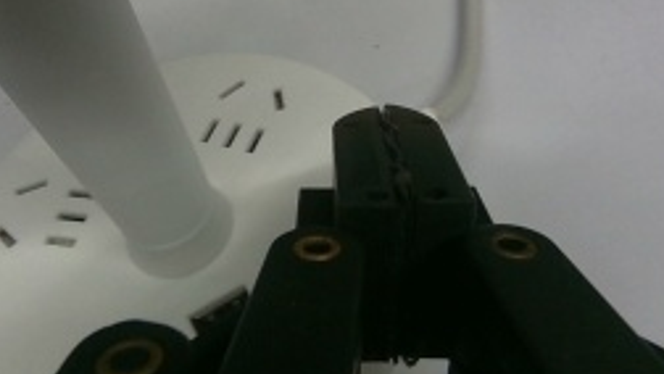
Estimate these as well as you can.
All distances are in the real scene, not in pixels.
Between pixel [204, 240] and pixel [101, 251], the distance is 26 mm.
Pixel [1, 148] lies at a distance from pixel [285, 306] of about 168 mm.
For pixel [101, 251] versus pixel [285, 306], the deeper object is pixel [101, 251].
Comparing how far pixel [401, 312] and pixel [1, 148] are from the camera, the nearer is pixel [401, 312].
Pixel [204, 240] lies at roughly 124 mm from the camera.
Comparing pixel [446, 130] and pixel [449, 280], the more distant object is pixel [446, 130].
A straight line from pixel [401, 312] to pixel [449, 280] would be 9 mm long.
